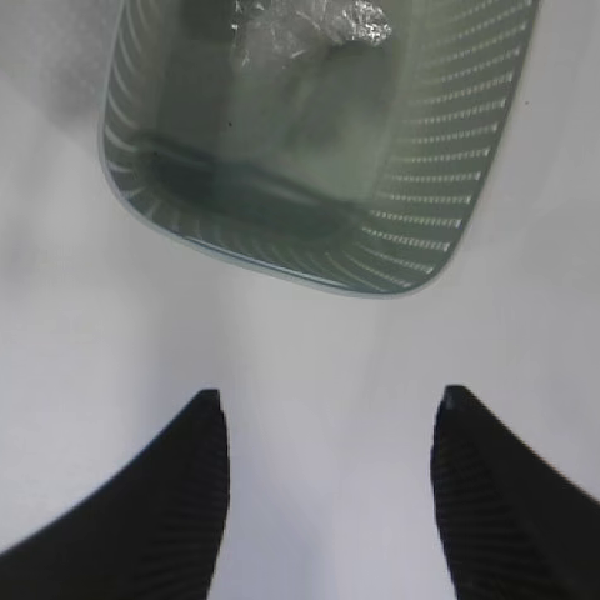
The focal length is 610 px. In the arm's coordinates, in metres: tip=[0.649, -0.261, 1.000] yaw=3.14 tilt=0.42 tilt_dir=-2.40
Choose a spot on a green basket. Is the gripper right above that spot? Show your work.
Green basket: pixel (458, 150)
Spot straight below the gripper: (196, 269)
Error right in the image ≈ 0.115 m
Error up in the image ≈ 0.058 m
Image right, in the arm's axes = (cos(yaw), sin(yaw)) = (cos(3.14), sin(3.14)) = (-1.000, 0.002)
Image up, in the arm's axes = (-sin(yaw), cos(yaw)) = (-0.002, -1.000)
Move = error right × image right + error up × image up = 0.115 × (-1.000, 0.002) + 0.058 × (-0.002, -1.000) = (-0.115, -0.058) m
New position = tip + move = (0.649, -0.261) + (-0.115, -0.058) = (0.534, -0.319) m
Distance to move = √((-0.115)² + (-0.058)²) = 0.129 m
Lined up (within 0.02 m)? 0.129 ≥ 0.02, so no
